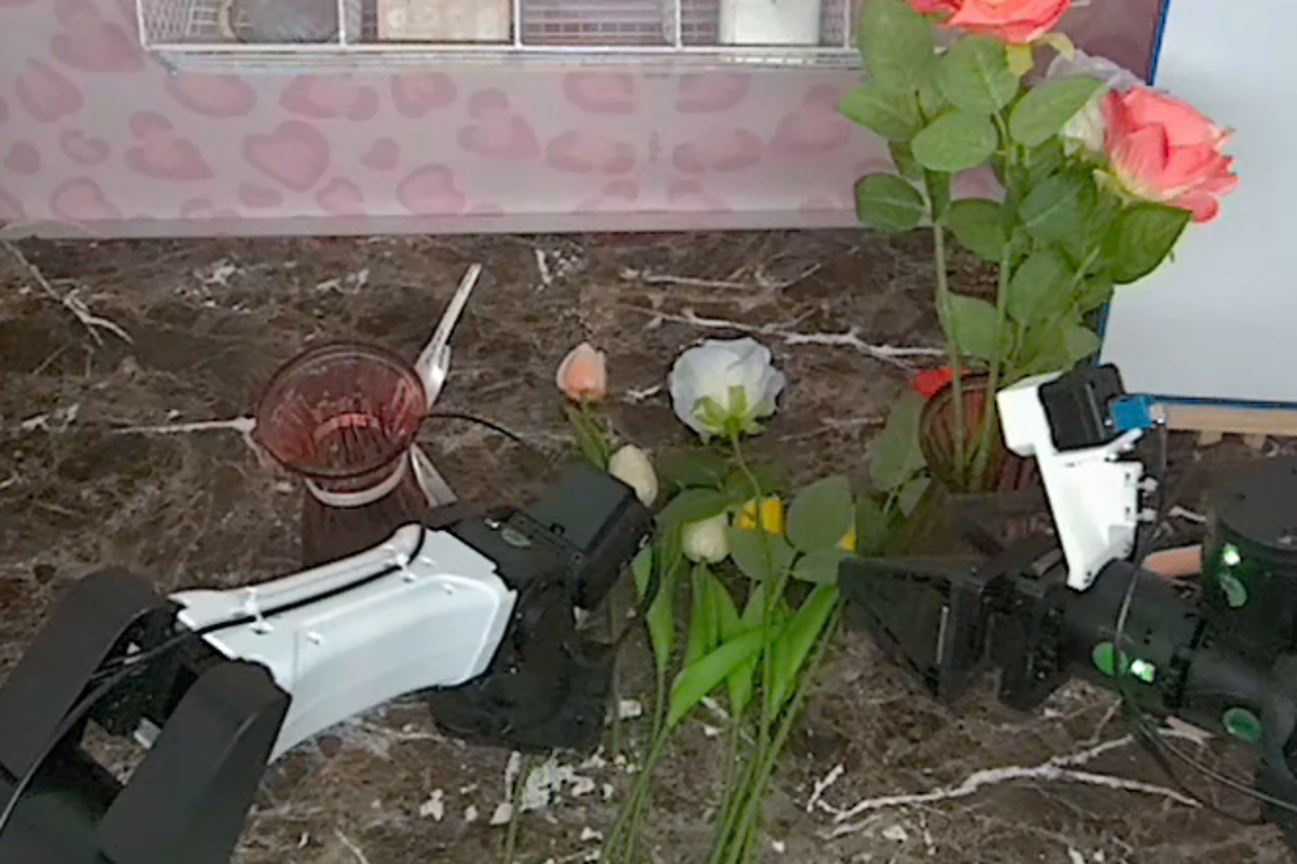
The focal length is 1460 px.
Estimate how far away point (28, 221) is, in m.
1.27
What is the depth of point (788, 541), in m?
1.00
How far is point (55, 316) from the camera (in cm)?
118.3
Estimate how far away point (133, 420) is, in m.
1.11
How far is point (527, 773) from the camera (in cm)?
92.3
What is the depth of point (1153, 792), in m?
0.92
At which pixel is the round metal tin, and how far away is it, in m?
(283, 8), 0.950 m
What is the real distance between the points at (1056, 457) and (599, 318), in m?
0.57
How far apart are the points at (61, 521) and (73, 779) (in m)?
0.57
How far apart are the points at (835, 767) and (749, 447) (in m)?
0.24
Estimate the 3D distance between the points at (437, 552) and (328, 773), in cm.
32.6
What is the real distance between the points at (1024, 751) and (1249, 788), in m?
0.14
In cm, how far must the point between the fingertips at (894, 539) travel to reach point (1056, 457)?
11.2
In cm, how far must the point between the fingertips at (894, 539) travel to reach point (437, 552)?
22.9
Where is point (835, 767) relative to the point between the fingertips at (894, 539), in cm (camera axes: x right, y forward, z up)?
0.6, 19.9, -17.1
